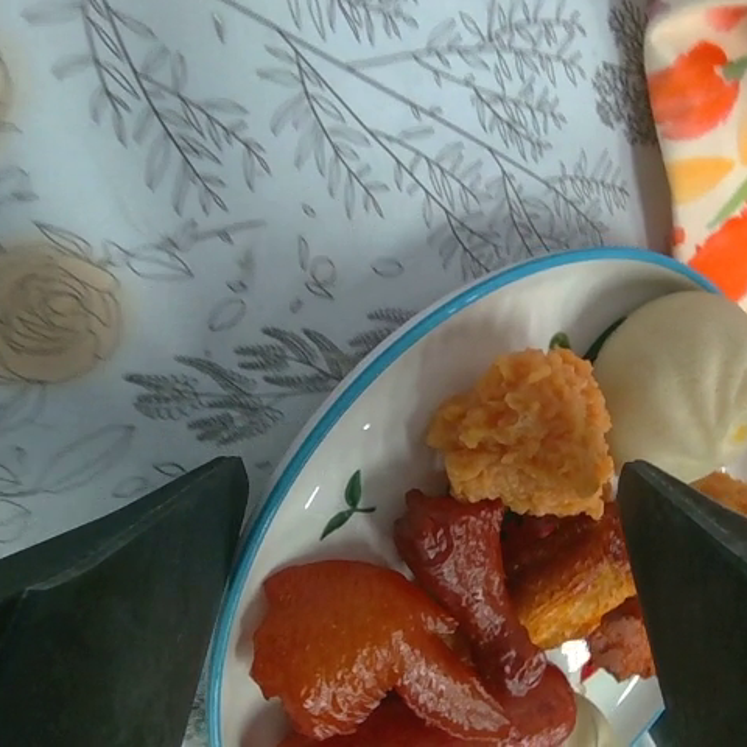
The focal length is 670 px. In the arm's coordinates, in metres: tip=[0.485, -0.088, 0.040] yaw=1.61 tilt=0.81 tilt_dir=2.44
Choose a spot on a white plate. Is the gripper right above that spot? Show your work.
White plate: pixel (378, 442)
Going straight down, the gripper lands at: (406, 448)
Error right in the image ≈ -0.008 m
Error up in the image ≈ 0.003 m
Image right, in the arm's axes = (cos(yaw), sin(yaw)) = (cos(1.61), sin(1.61)) = (-0.039, 0.999)
Image up, in the arm's axes = (-sin(yaw), cos(yaw)) = (-0.999, -0.039)
Move = error right · image right + error up · image up = -0.008 · (-0.039, 0.999) + 0.003 · (-0.999, -0.039) = (-0.003, -0.008) m
Goal = tip + move = (0.485, -0.088) + (-0.003, -0.008) = (0.482, -0.096) m
Length of the move = √((-0.003)² + (-0.008)²) = 0.009 m
Lined up (within 0.02 m)? 0.009 < 0.02, so yes
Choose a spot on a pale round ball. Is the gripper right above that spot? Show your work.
Pale round ball: pixel (680, 382)
Going straight down, the gripper lands at: (406, 448)
Error right in the image ≈ 0.057 m
Error up in the image ≈ 0.015 m
Image right, in the arm's axes = (cos(yaw), sin(yaw)) = (cos(1.61), sin(1.61)) = (-0.039, 0.999)
Image up, in the arm's axes = (-sin(yaw), cos(yaw)) = (-0.999, -0.039)
Move = error right · image right + error up · image up = 0.057 · (-0.039, 0.999) + 0.015 · (-0.999, -0.039) = (-0.017, 0.056) m
Goal = tip + move = (0.485, -0.088) + (-0.017, 0.056) = (0.468, -0.032) m
Length of the move = √((-0.017)² + 0.056²) = 0.059 m
Lined up (within 0.02 m)? 0.059 ≥ 0.02, so no
